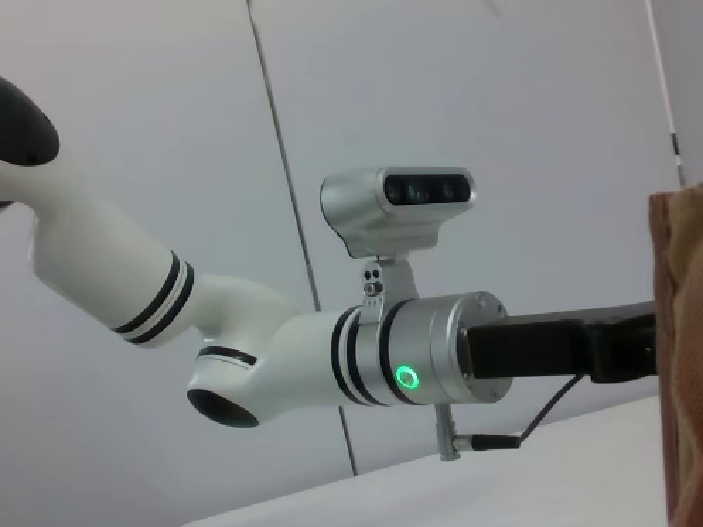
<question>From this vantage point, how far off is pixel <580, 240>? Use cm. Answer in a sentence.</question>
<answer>In camera coordinates, pixel <580, 240> has a depth of 89.1cm.</answer>
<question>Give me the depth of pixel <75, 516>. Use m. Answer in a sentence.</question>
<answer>Pixel <75, 516> lies at roughly 0.816m from the camera.</answer>
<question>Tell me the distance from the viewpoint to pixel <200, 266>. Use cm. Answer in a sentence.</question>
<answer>In camera coordinates, pixel <200, 266> has a depth of 83.5cm.</answer>
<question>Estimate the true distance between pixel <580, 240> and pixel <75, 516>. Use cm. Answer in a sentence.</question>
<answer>A string stretched from pixel <580, 240> to pixel <75, 516> would measure 57.0cm.</answer>
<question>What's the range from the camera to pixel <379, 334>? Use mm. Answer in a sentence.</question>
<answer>In camera coordinates, pixel <379, 334> has a depth of 487mm.</answer>
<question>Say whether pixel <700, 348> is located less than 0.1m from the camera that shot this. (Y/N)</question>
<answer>N</answer>
